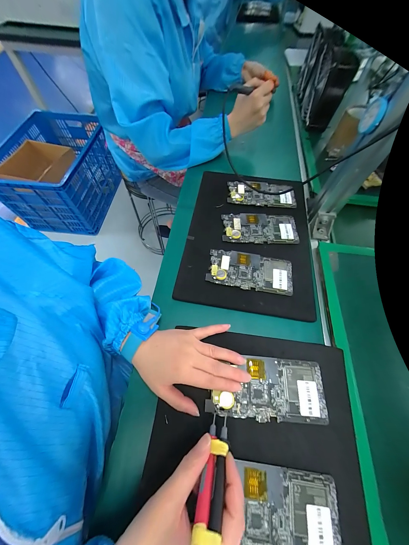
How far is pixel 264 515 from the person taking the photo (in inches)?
8.22

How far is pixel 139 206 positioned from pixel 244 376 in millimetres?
1083

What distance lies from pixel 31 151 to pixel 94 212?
0.506 meters

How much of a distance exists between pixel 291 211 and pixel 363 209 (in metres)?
0.175

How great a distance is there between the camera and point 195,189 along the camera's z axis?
1.568ft

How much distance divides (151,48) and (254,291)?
551mm

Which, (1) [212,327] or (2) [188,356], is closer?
(2) [188,356]

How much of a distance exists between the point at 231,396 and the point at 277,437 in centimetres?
6.9

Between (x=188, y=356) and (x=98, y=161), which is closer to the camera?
(x=188, y=356)

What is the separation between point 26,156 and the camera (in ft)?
4.021

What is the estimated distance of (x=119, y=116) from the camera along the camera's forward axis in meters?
0.467

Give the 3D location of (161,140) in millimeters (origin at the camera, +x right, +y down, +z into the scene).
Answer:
(-105, -324, 482)

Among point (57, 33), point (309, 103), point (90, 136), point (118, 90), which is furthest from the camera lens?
point (90, 136)

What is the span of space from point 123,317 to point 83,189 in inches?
45.17

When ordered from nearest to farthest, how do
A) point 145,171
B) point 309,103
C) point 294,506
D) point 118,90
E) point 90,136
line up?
point 294,506 → point 118,90 → point 309,103 → point 145,171 → point 90,136

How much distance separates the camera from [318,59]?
524 mm

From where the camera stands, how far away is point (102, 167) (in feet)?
4.359

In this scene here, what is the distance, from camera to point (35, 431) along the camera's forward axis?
0.558 feet

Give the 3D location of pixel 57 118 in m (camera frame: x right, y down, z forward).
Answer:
(-0.982, -1.029, 1.314)

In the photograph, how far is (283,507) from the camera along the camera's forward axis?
0.212 m

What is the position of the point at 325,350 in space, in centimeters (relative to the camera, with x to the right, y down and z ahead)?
(17.8, 11.5, 29.0)

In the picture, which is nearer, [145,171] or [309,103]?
[309,103]

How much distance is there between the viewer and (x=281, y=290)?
348 millimetres
